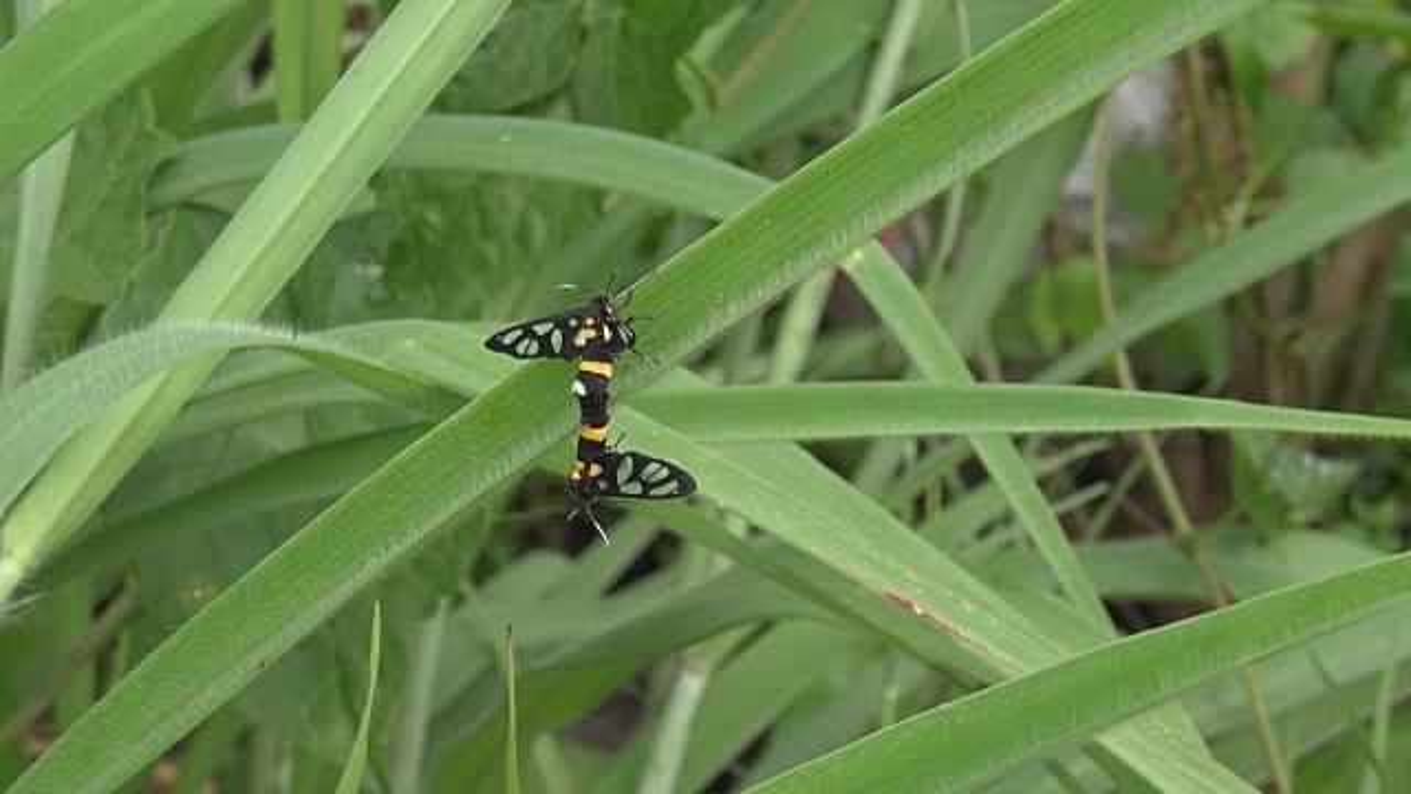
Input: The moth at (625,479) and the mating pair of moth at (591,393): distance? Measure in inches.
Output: 1.2
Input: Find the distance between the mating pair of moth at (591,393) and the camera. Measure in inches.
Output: 12.0
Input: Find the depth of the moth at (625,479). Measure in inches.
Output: 13.2
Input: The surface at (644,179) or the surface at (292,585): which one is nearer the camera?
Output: surface at (292,585)
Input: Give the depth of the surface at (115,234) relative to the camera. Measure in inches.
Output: 15.8
